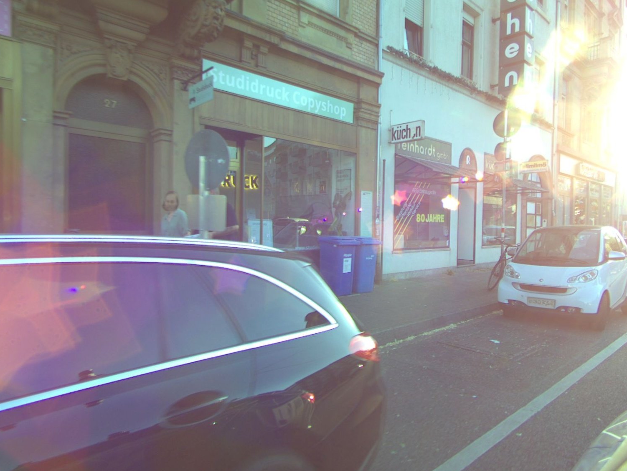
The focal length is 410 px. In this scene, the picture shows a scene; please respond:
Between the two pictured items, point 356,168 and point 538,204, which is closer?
point 356,168

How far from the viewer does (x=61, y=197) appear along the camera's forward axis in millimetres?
5057

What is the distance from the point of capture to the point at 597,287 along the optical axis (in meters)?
6.48

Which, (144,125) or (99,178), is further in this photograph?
(144,125)

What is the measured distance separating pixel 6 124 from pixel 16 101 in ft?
1.03

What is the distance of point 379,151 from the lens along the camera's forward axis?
937 centimetres

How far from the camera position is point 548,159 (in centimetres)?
1459

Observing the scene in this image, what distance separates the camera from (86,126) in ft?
18.0

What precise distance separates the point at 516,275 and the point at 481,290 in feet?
5.70

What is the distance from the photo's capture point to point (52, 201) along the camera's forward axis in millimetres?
4976

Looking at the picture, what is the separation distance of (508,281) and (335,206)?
3.66 meters

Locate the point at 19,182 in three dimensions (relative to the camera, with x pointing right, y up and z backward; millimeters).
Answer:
(-3485, 604, -4665)

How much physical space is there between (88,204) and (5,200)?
1.10m

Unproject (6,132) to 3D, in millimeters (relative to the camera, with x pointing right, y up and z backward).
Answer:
(-3572, 1146, -4549)

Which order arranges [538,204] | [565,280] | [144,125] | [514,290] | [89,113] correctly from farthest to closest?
1. [538,204]
2. [514,290]
3. [565,280]
4. [144,125]
5. [89,113]

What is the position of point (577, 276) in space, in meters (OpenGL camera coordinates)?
(4.03, -0.60, -6.71)

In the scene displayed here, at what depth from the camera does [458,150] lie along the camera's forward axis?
1206cm

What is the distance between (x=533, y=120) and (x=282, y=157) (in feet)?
33.2

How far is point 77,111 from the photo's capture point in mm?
5426

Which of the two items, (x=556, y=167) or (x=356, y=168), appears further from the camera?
(x=556, y=167)

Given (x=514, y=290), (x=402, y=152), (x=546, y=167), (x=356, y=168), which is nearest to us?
(x=514, y=290)

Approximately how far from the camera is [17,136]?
182 inches

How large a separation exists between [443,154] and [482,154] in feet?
7.66
